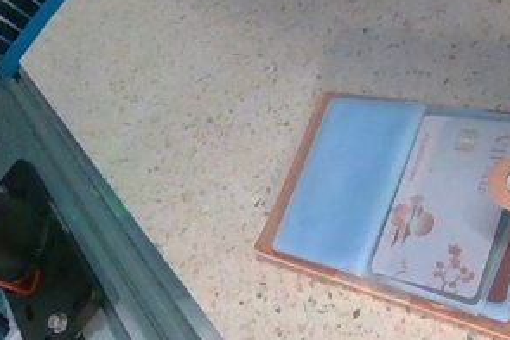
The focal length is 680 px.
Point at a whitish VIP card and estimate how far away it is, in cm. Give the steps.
Pixel: (443, 218)
Edges: (423, 286), (472, 118)
Size in the image = √((472 - 423)² + (286 - 118)²) = 175 px
Physical size ≈ 8.6 cm
Distance from the camera = focal length × physical size / size in the image = 680 × 8.6 / 175 = 33.4 cm
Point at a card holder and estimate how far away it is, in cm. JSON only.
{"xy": [339, 185], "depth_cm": 36.1}
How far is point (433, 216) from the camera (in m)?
0.320
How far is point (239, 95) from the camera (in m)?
0.462
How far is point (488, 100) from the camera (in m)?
0.341
